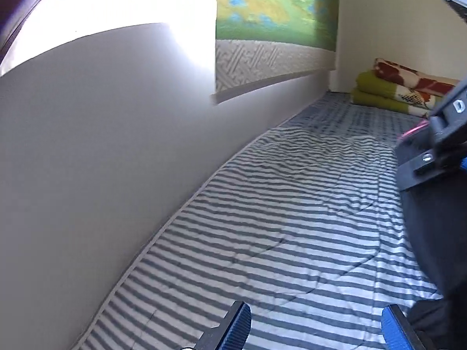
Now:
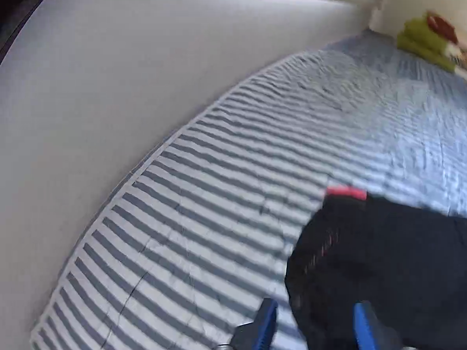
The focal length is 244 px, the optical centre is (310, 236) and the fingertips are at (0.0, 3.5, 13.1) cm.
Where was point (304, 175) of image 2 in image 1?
[261, 233]
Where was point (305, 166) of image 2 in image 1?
[263, 227]
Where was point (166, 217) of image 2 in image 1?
[172, 271]
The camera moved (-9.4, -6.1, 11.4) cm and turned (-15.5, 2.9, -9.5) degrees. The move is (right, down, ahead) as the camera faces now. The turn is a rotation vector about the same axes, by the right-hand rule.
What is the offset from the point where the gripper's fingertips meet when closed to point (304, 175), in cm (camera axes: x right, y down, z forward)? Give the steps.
Match in image 1: (261, 233)
Lens distortion: small
With the camera's turn undone = (261, 233) rotated by (15.5, -2.9, 9.5) degrees = (252, 155)
Shift in x = 252 - 304 = -52 px
Pixels from centre = 252 - 310 = -58 px
Depth = (focal length * move right - pixels from centre * move ahead) / shift = (244 * (-9.4) - (-58) * 11.4) / (-52) = (-2293.6 - (-661.2)) / (-52) = -1632.4 / (-52) = 31.4 cm
Right of the camera ~ -0.8 cm
Down from the camera ~ -8.0 cm
Offset = (right, down, depth) - fingertips = (-0.8, -8.0, 31.4) - (0.0, 3.5, 13.1) = (-0.8, -11.5, 18.3) cm
Is that point where the fingertips would close? no
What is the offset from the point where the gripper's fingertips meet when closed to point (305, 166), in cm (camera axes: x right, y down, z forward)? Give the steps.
Match in image 1: (263, 227)
Lens distortion: small
With the camera's turn undone = (263, 227) rotated by (15.5, -2.9, 9.5) degrees = (255, 149)
Shift in x = 255 - 305 = -50 px
Pixels from centre = 255 - 310 = -55 px
Depth = (focal length * move right - pixels from centre * move ahead) / shift = (244 * (-9.4) - (-55) * 11.4) / (-50) = (-2293.6 - (-627)) / (-50) = -1666.6 / (-50) = 33.3 cm
Right of the camera ~ -0.7 cm
Down from the camera ~ -9.8 cm
Offset = (right, down, depth) - fingertips = (-0.7, -9.8, 33.3) - (0.0, 3.5, 13.1) = (-0.7, -13.3, 20.2) cm
Is that point where the fingertips would close? no
